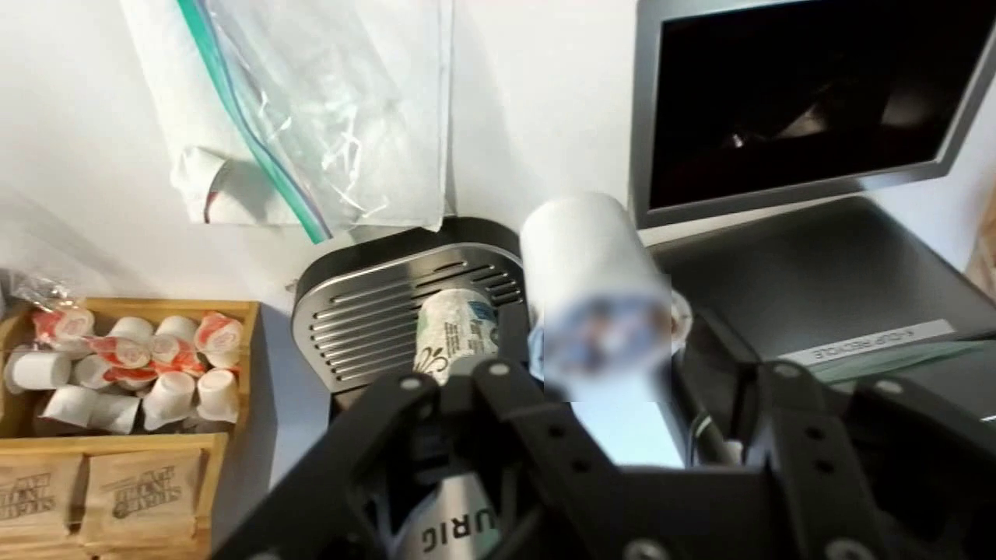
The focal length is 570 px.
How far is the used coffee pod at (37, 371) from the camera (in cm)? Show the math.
True size ≈ 2.9 cm
Edges: (35, 351), (40, 390)
Size in the image = √((40 - 35)² + (390 - 351)²) = 39 px
Distance from the camera = focal length × true size / size in the image = 570 × 2.9 / 39 = 42.4 cm
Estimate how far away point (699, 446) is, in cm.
38.2
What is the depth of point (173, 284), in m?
0.45
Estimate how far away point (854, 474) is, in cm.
8.7
